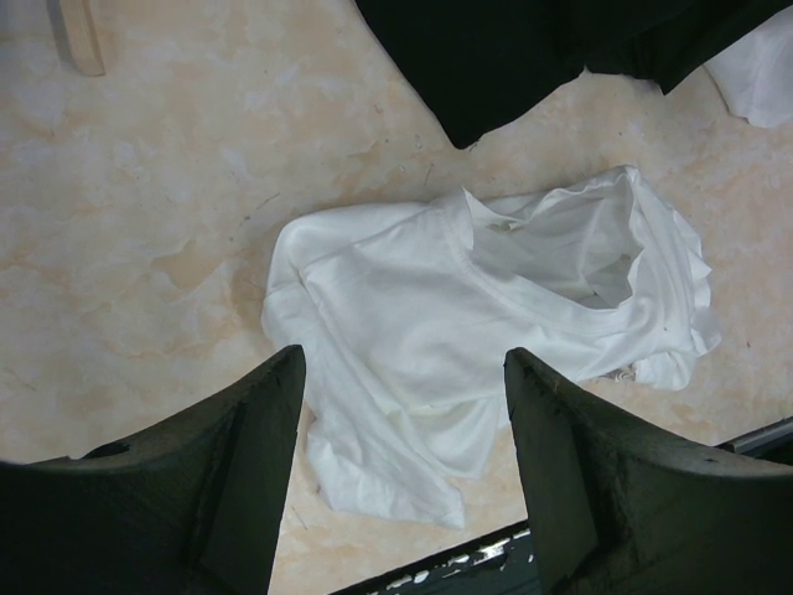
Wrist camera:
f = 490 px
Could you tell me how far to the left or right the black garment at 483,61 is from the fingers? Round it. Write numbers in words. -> Six centimetres right
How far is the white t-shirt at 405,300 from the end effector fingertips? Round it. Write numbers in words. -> Sixteen centimetres
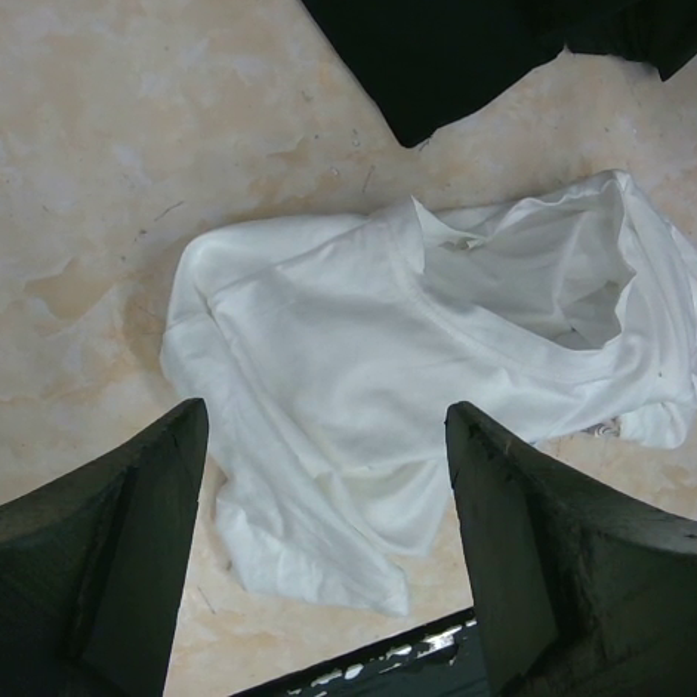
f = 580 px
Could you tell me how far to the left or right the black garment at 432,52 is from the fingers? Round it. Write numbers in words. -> Six centimetres right
